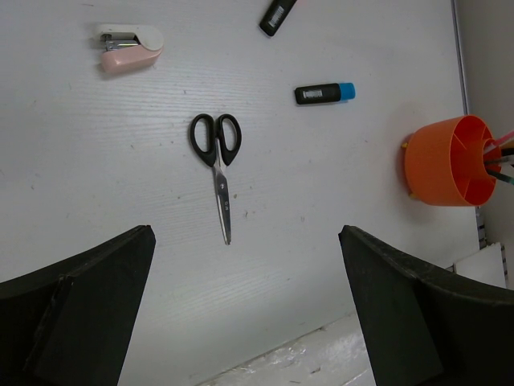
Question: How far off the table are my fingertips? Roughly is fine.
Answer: To bring its tips level with the table, the hand must descend 22 cm.

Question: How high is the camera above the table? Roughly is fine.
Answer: The camera is 35 cm above the table.

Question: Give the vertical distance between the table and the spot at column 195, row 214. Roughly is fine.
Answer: Measured up from the table, the spot at column 195, row 214 is at 0 cm.

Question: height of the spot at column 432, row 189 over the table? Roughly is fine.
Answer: Measured up from the table, the spot at column 432, row 189 is at 6 cm.

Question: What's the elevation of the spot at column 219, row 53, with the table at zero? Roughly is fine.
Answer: Measured up from the table, the spot at column 219, row 53 is at 0 cm.

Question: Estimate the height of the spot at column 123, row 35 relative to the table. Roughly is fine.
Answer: The spot at column 123, row 35 is 2 cm above the table.

